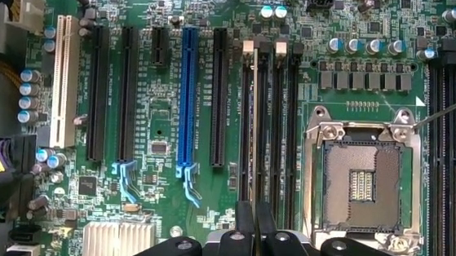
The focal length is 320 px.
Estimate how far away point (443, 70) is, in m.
0.211
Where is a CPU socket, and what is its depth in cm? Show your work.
Position in the image: (363, 181)
Edges: (304, 177), (420, 180)
Apparent size = √((420 − 304)² + (180 − 177)²) = 116 px
Physical size ≈ 7.7 cm
Depth = focal length × physical size / apparent size = 320 × 7.7 / 116 = 21.2 cm
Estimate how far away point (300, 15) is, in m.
0.219
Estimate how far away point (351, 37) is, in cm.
21.7
